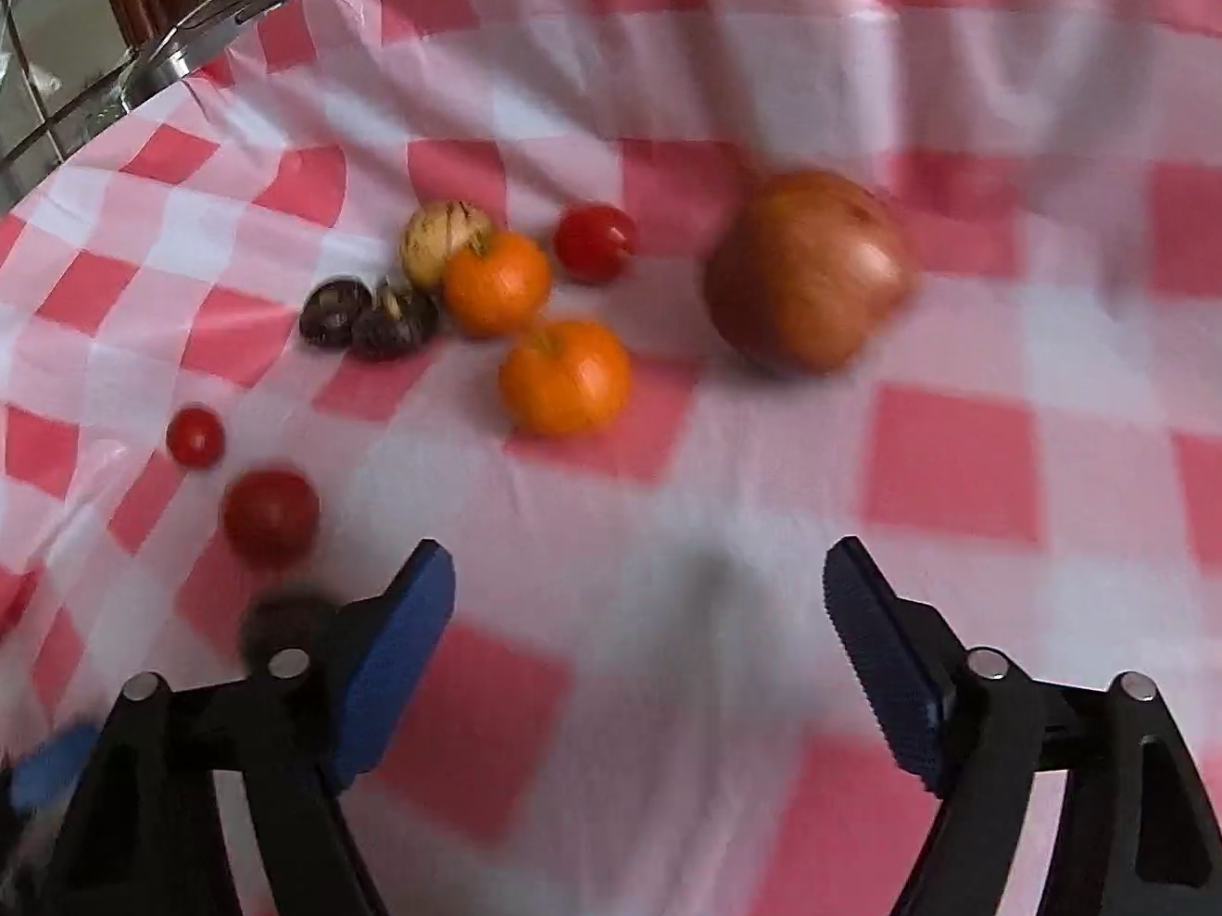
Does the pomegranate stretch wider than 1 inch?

Yep.

